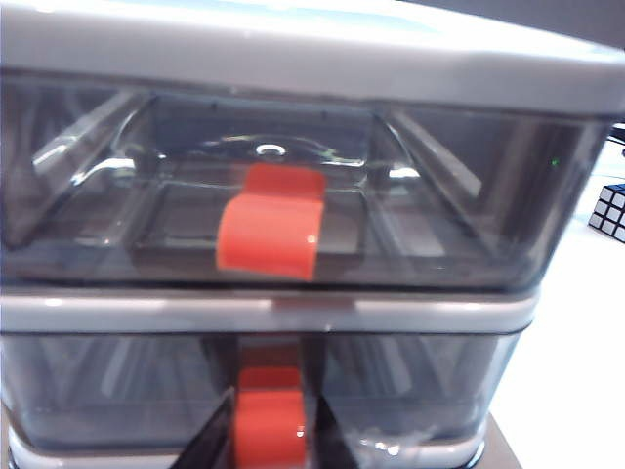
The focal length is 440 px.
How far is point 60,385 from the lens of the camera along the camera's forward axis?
10.1 cm

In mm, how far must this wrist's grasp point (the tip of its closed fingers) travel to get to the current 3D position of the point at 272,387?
10

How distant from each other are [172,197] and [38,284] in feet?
0.112

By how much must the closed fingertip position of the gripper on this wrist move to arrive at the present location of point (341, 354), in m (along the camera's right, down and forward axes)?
(0.014, -0.010, 0.010)

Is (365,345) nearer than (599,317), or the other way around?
(365,345)

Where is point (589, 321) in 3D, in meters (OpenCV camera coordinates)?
(0.264, 0.085, 0.439)

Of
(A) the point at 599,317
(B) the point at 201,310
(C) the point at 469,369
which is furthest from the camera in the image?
(A) the point at 599,317

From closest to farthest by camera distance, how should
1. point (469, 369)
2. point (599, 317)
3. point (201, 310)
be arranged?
point (201, 310), point (469, 369), point (599, 317)

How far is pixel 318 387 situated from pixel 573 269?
20.23 inches

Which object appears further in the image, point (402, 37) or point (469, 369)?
point (469, 369)

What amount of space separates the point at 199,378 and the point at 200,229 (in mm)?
39

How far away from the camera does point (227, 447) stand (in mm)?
83

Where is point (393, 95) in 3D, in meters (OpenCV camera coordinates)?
(0.012, -0.024, 0.077)

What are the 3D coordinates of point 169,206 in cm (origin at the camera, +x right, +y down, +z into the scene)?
(-2.9, -0.6, 8.5)

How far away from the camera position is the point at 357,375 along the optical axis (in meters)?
0.110

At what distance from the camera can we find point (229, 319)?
0.314ft

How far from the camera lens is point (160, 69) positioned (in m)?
0.070

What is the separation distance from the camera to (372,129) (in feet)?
0.263

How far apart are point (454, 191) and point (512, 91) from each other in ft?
0.070

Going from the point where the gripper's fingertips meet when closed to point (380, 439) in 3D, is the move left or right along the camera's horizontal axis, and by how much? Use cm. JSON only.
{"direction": "right", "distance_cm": 2.6}

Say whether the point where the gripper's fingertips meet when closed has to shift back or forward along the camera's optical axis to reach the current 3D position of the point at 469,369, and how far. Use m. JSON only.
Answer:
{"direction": "forward", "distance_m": 0.020}

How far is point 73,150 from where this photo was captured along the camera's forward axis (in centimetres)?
7.7

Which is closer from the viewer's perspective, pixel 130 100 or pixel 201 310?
pixel 130 100

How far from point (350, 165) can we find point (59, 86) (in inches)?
1.97

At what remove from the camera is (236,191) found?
0.085m

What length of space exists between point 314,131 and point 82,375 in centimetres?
7.6

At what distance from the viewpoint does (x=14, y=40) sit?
0.218 ft
